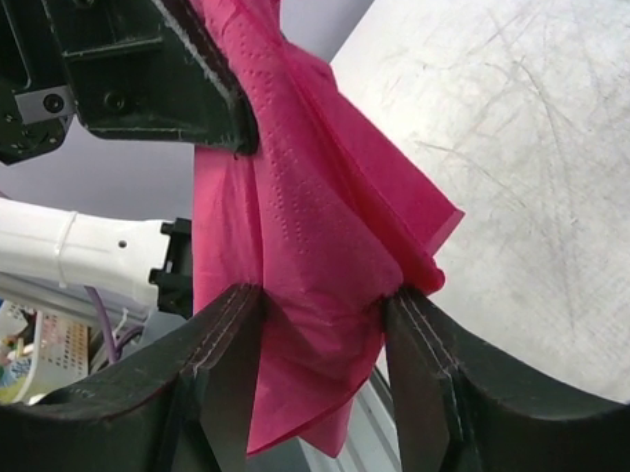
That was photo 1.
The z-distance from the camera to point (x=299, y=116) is 11 centimetres.
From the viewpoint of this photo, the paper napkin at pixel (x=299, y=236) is 12 centimetres away.
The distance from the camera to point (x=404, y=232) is 12 centimetres.
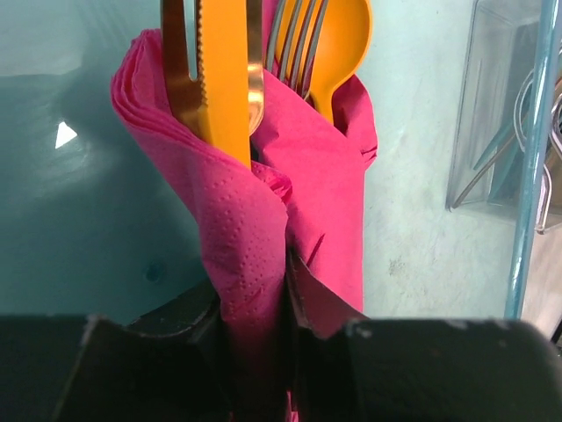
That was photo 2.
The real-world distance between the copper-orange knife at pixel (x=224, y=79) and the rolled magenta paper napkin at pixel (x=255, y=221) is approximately 3 centimetres.
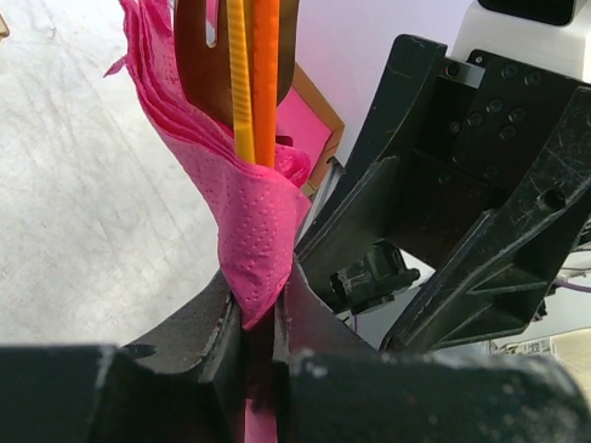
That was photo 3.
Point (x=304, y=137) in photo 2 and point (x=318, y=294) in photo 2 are 6 centimetres apart.
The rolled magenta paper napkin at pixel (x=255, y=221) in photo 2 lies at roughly 8 centimetres from the camera.
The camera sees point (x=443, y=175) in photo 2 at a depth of 26 centimetres.
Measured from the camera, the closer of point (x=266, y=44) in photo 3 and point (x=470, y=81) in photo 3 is point (x=266, y=44) in photo 3.
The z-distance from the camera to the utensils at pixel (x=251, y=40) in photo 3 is 9 centimetres.
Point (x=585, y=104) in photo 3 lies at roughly 17 centimetres from the camera.
